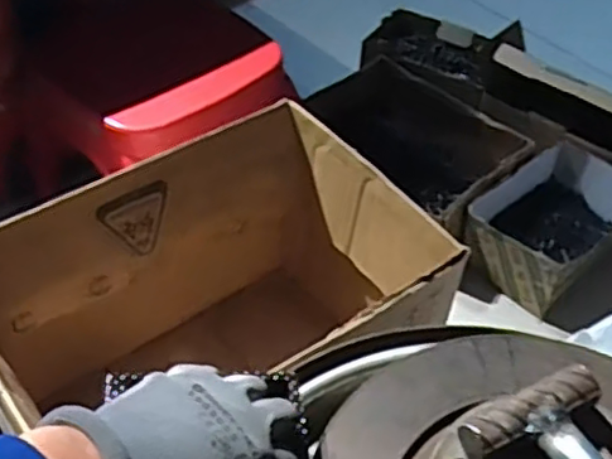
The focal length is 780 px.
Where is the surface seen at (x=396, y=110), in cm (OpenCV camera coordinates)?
(11.9, -15.6, 102.7)

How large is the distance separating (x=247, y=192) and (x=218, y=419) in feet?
1.41

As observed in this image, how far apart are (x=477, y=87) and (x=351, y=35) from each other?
26.3cm

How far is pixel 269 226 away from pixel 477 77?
1.321 feet

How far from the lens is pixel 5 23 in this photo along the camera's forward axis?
81.8 centimetres

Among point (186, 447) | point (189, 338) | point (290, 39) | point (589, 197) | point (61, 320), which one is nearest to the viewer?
point (186, 447)

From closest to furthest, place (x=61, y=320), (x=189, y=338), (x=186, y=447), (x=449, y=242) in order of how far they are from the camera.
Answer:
(x=186, y=447)
(x=449, y=242)
(x=61, y=320)
(x=189, y=338)

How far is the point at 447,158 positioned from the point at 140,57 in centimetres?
41.6

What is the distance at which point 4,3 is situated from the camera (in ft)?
2.62

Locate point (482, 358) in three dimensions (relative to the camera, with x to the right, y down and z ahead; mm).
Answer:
(114, 84, 509)

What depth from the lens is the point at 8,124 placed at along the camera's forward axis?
0.90 metres

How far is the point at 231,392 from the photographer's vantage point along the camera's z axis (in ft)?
1.35

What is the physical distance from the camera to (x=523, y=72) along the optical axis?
3.218 feet

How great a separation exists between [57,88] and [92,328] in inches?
12.08

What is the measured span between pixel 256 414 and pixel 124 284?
395mm

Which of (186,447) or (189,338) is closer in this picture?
(186,447)

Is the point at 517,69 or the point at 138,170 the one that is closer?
the point at 138,170

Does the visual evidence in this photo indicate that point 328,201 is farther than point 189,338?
No

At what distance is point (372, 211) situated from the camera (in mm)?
751

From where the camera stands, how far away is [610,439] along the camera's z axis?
0.44 m

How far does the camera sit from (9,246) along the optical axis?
2.192 ft

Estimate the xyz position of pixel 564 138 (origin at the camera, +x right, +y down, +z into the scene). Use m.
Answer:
(0.332, -0.117, 1.010)

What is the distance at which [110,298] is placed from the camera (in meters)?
0.77
